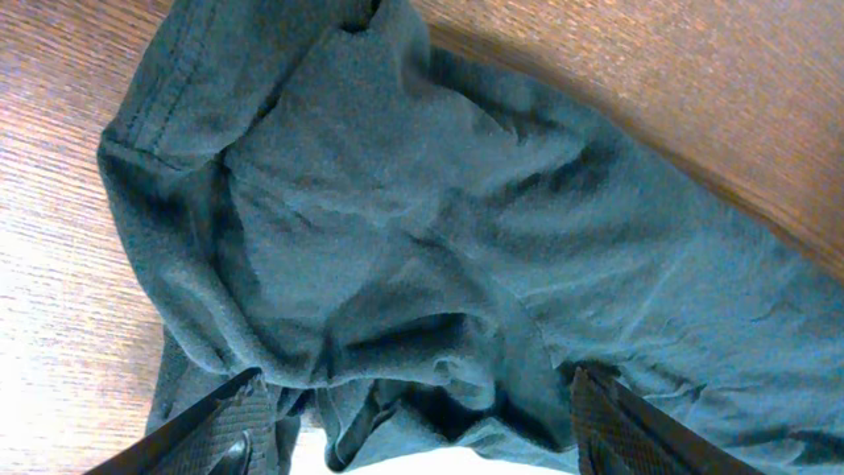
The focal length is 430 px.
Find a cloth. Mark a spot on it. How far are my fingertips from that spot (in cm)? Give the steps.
Where the fingertips would meet: pixel (419, 390), depth: about 9.5 cm
Cloth: pixel (409, 236), depth: about 18.2 cm
Forward = object depth - fingertip depth = 18.2 - 9.5 = 8.7 cm
Right of the fingertips: about -0.5 cm
Down from the fingertips: about -3.4 cm
Straight-line distance = sqrt(forward^2 + right^2 + down^2) = sqrt(8.7^2 + (-0.5)^2 + (-3.4)^2) = 9.4 cm
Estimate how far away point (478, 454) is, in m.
0.221
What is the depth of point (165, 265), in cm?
14.8
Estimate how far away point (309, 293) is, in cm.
17.5
